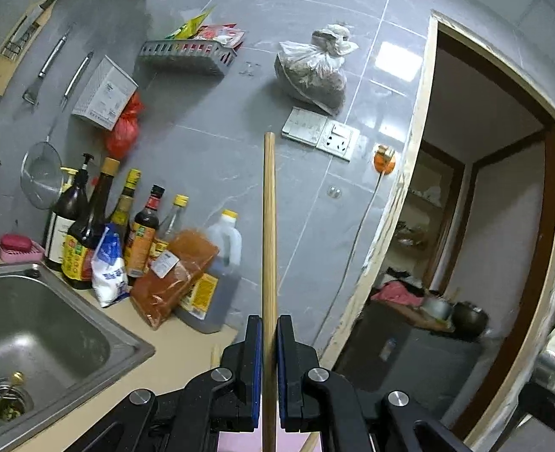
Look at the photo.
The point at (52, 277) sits 38 centimetres from the camera.
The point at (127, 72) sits 54 centimetres from the camera.
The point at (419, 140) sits 58 centimetres from the camera.
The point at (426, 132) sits 171 centimetres from the camera.
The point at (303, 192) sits 58 centimetres from the camera.
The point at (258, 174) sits 59 centimetres from the camera.
